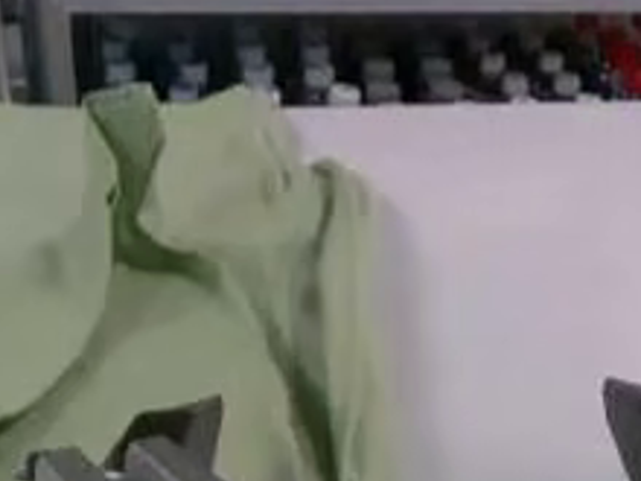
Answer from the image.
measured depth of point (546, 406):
292mm.
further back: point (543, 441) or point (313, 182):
Point (313, 182).
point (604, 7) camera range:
969mm.
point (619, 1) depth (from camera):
962mm.
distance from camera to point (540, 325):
327mm.
